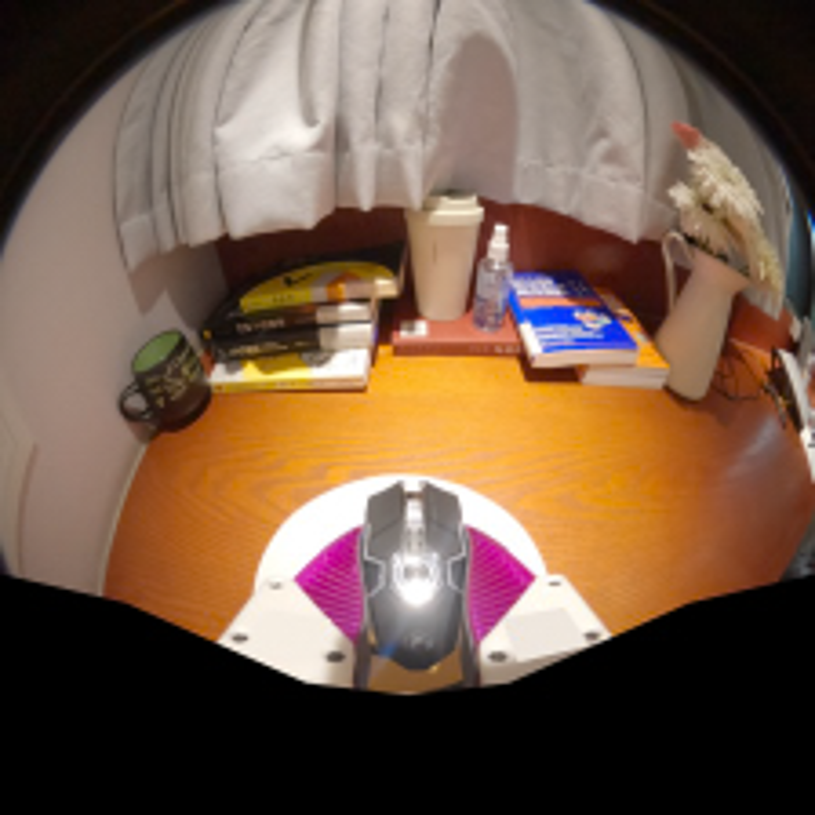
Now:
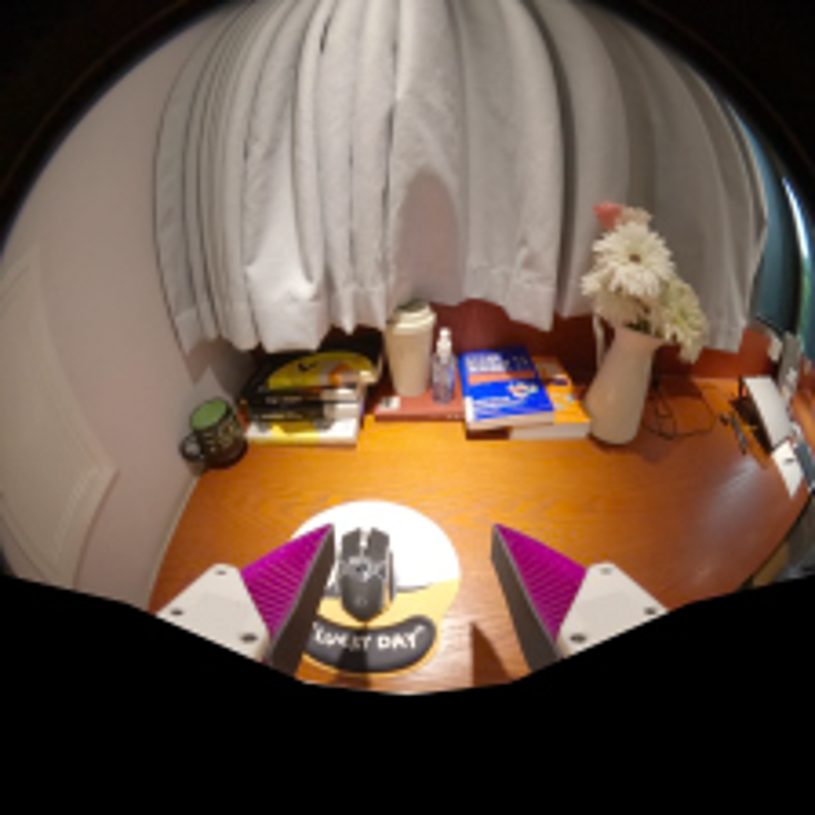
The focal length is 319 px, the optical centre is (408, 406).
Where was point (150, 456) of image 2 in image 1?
[80, 418]
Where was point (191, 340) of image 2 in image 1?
[139, 252]
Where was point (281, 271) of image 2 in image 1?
[269, 122]
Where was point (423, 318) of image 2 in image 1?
[469, 208]
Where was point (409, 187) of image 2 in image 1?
[463, 43]
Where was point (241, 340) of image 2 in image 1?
[199, 227]
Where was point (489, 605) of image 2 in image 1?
hidden
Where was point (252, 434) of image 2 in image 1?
[217, 378]
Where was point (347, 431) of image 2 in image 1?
[354, 366]
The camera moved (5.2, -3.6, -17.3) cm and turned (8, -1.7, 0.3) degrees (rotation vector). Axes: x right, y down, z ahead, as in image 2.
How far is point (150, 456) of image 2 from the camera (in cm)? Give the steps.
Match in image 1: (80, 418)
Lens distortion: too large to triangulate
Depth ≈ 37.0 cm
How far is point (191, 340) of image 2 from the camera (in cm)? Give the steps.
Match in image 1: (139, 252)
Lens distortion: too large to triangulate
Depth ≈ 44.3 cm
